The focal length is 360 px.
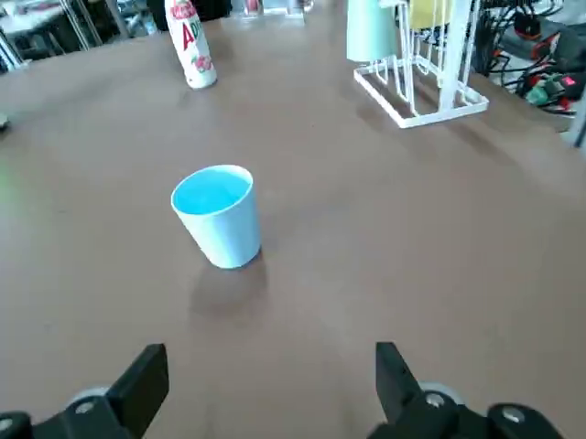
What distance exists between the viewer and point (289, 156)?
0.502 metres

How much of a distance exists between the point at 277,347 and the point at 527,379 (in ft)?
0.597

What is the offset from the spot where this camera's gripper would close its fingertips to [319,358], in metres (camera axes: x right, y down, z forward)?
(0.028, 0.054, 0.123)

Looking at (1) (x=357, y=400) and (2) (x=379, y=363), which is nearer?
(2) (x=379, y=363)

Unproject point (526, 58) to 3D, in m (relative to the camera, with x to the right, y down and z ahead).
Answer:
(0.420, -0.296, 0.637)

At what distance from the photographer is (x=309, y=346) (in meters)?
0.287

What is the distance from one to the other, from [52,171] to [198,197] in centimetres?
39.3

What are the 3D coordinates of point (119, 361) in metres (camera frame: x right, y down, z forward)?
(-0.150, 0.121, 0.302)

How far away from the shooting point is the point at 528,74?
577 millimetres

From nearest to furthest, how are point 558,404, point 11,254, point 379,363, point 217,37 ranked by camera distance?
1. point 379,363
2. point 558,404
3. point 11,254
4. point 217,37

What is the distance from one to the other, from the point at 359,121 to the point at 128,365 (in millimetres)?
444

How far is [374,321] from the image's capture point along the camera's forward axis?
29.4cm

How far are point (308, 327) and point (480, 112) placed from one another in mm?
417

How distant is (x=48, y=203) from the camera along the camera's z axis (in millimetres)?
514

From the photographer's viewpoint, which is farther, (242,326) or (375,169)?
(375,169)

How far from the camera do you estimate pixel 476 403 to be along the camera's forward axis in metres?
0.238

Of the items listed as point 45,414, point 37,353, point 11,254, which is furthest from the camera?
point 11,254

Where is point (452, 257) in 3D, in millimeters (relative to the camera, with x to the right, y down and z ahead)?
(148, 34, 329)

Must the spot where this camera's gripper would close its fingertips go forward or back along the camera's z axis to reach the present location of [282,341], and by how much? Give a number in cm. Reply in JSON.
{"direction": "forward", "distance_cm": 13.8}

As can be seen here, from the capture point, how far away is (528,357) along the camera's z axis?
0.838 ft

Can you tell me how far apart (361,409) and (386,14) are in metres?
0.497

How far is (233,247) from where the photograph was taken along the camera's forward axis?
0.337m

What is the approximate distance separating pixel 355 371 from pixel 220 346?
11.4 centimetres

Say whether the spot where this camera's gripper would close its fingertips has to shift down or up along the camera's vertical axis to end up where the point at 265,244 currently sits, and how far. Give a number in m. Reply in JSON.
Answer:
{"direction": "up", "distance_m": 0.029}

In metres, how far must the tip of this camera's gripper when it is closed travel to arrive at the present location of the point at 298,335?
0.146

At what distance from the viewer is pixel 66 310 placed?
354mm
